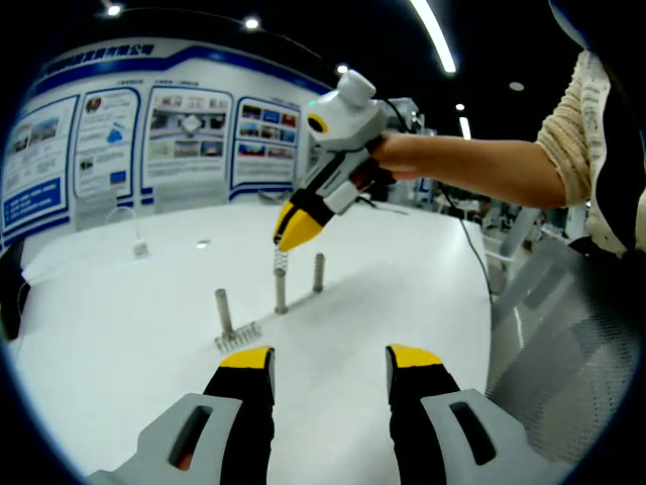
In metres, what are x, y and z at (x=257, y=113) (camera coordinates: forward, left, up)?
(2.006, 0.778, 1.526)

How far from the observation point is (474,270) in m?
0.441

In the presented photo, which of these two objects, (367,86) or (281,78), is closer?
(367,86)

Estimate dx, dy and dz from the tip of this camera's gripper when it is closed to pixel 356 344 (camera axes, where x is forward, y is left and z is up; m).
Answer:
(0.097, -0.029, -0.045)

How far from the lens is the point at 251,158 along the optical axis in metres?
2.167

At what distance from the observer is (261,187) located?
2389 mm

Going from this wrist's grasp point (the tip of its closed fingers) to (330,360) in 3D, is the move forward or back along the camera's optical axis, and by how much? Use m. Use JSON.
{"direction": "forward", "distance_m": 0.073}

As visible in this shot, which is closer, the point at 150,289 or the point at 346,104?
the point at 346,104

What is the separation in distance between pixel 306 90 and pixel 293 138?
0.780 m

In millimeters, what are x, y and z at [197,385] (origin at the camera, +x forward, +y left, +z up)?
(132, 111, -119)

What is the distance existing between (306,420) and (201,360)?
11.5cm

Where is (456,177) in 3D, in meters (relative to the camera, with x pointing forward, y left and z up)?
(0.205, -0.151, 0.082)

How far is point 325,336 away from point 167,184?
1.031 m

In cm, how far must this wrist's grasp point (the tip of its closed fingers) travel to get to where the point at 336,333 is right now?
11.8

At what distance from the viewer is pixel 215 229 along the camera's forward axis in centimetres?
57.9

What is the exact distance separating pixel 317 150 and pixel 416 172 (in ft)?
9.708

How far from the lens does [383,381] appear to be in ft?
0.538

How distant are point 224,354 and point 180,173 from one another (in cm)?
209.6

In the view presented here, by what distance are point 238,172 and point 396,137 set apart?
7.463ft

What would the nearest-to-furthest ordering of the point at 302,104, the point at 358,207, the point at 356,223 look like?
the point at 356,223
the point at 358,207
the point at 302,104

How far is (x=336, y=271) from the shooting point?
389mm

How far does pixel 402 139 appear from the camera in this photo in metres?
0.200

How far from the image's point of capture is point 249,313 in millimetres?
245

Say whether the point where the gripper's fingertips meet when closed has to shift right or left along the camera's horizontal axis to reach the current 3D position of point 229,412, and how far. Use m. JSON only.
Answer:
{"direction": "left", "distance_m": 0.034}

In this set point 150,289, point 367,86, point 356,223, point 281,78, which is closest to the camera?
point 367,86

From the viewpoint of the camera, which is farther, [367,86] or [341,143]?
[341,143]

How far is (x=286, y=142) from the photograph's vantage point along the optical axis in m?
2.440
